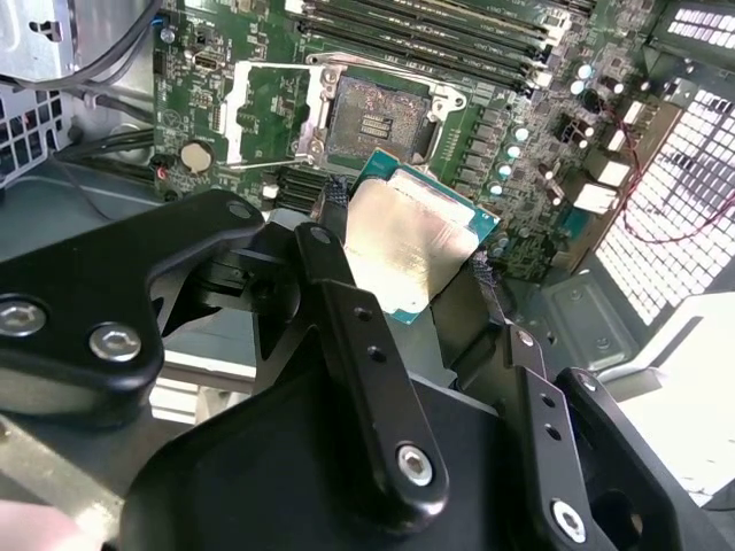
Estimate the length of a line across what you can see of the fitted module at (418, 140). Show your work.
Real size ~ 30.2 cm
Opposite edges: (156, 140), (619, 140)
Size in pixels = 619 - 156 = 463 px
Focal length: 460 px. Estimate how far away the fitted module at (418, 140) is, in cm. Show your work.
Depth = focal length * real size / size in pixels = 460 * 30.2 / 463 = 30.0 cm
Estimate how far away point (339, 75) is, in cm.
27.7
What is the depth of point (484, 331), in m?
0.125
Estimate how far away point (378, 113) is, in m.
0.291
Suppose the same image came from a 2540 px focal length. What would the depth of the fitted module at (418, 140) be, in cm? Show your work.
Depth = focal length * real size / size in pixels = 2540 * 30.2 / 463 = 165.7 cm
